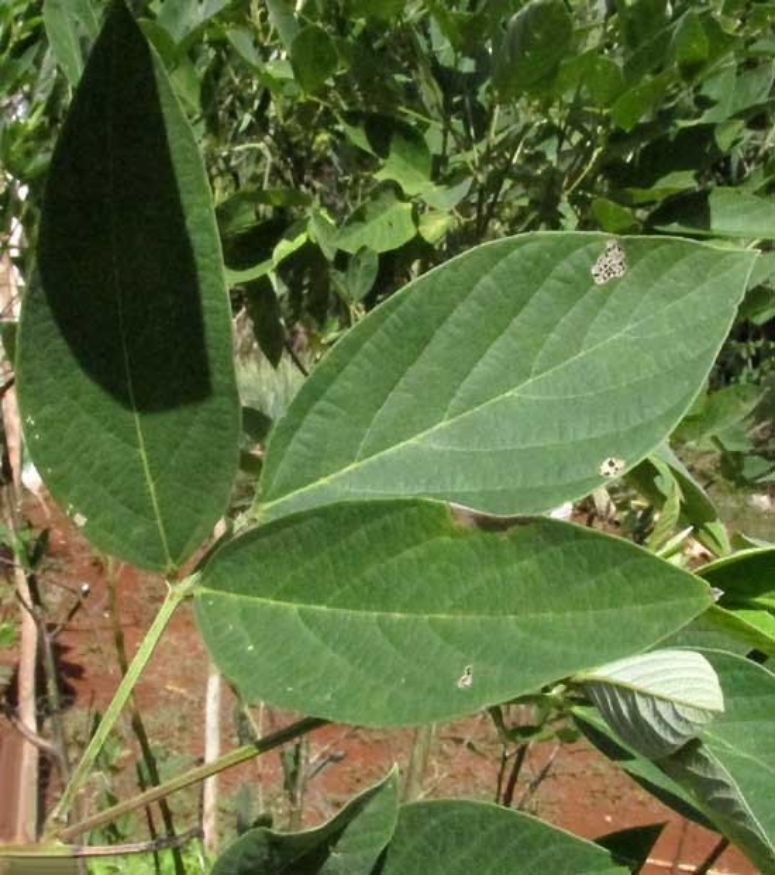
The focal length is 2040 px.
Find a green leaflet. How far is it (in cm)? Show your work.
Position in the image: (424, 610)
Endpoints: (200, 619), (708, 598)
Size in the image = √((708 - 200)² + (619 - 598)²) = 508 px
Real size ≈ 11.6 cm
Distance = focal length · real size / size in the image = 2040 · 11.6 / 508 = 46.6 cm
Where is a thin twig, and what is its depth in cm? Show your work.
Position in the image: (195, 777)
Endpoints: (57, 836), (324, 720)
Size in the image = √((324 - 57)² + (836 - 720)²) = 291 px
Real size ≈ 7.0 cm
Distance = focal length · real size / size in the image = 2040 · 7.0 / 291 = 49.1 cm
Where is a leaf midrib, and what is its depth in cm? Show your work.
Position in the image: (119, 313)
Endpoints: (114, 26), (169, 567)
Size in the image = √((169 - 114)² + (567 - 26)²) = 544 px
Real size ≈ 13.2 cm
Distance = focal length · real size / size in the image = 2040 · 13.2 / 544 = 49.5 cm
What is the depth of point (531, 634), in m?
0.454
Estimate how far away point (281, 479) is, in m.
0.524
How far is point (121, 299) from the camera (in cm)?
49.6
